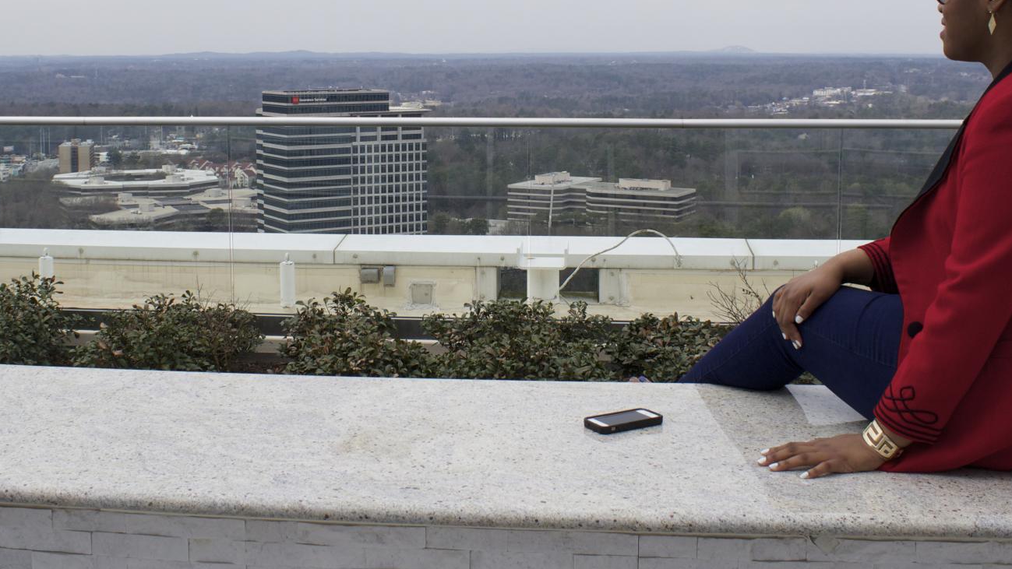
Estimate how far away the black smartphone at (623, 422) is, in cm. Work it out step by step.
Edge pixels: (585, 427), (659, 414)
True size across the view ≈ 15.4 cm
Size in the image = √((659 - 585)² + (427 - 414)²) = 75 px
Focal length ≈ 1010 px
Distance = focal length × true size / size in the image = 1010 × 15.4 / 75 = 207.4 cm
